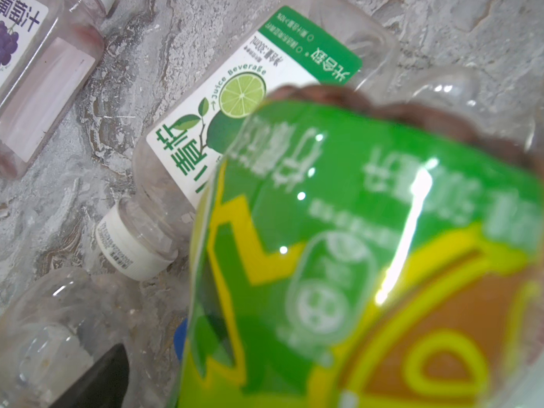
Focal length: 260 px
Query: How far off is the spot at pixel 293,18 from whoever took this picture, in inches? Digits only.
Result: 4.9
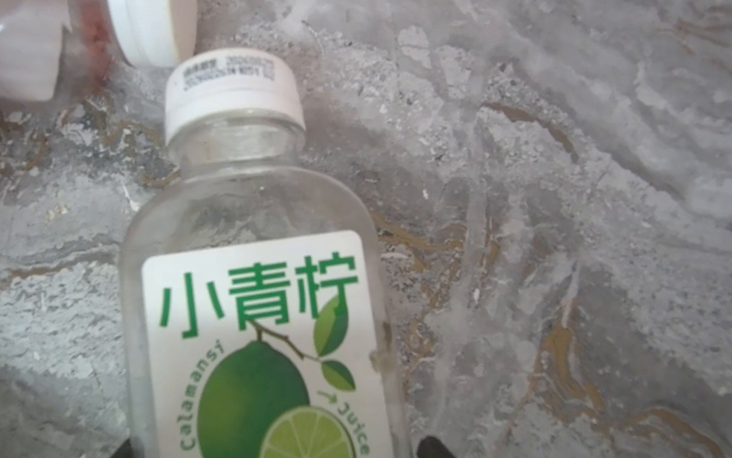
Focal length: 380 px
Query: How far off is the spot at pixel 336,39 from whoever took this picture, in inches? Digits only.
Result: 5.7
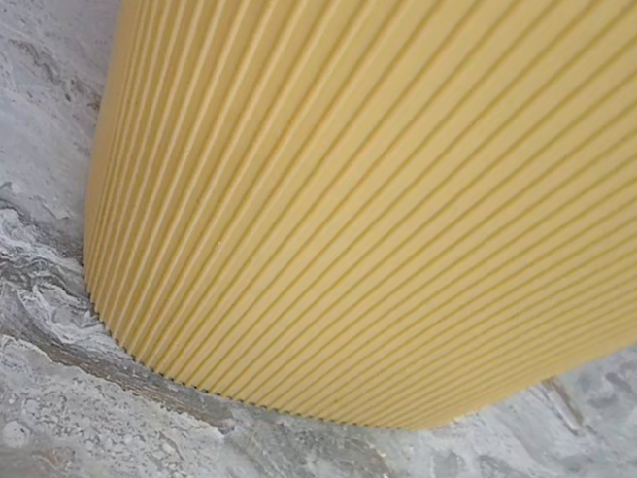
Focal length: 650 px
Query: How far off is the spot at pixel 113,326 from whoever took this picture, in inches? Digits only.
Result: 10.4
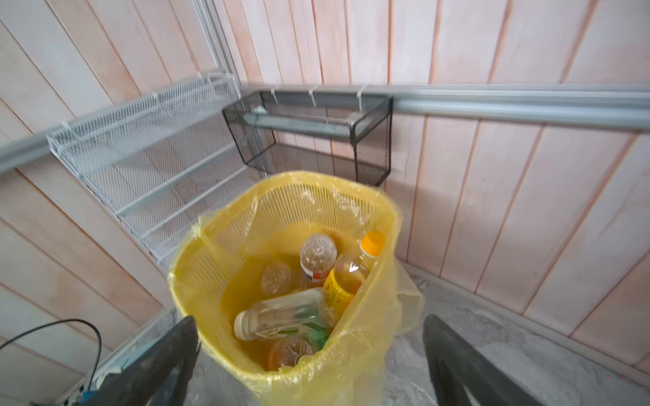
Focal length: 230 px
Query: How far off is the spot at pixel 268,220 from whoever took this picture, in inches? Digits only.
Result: 16.0
